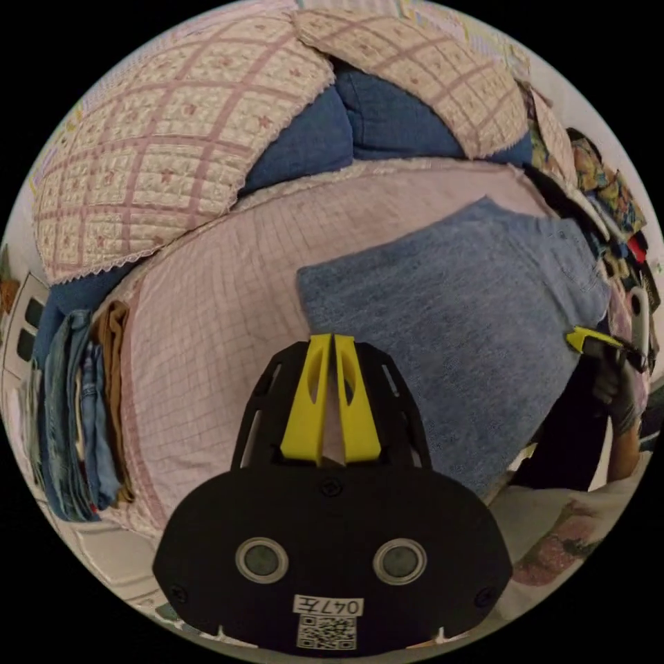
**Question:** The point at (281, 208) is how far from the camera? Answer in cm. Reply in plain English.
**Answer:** As far as I can tell, the point at (281, 208) is 40.0 cm from the camera.

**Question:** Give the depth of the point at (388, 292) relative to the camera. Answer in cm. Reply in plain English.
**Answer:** Looking through the camera, the point at (388, 292) is about 27.7 cm away.

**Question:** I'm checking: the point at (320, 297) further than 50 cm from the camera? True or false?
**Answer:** false

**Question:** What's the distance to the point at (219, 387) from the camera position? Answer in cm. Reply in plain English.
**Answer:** From the lens, the point at (219, 387) is about 26.2 cm away.

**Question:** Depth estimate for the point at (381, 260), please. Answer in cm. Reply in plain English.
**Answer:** The point at (381, 260) lies at roughly 29.8 cm from the camera.

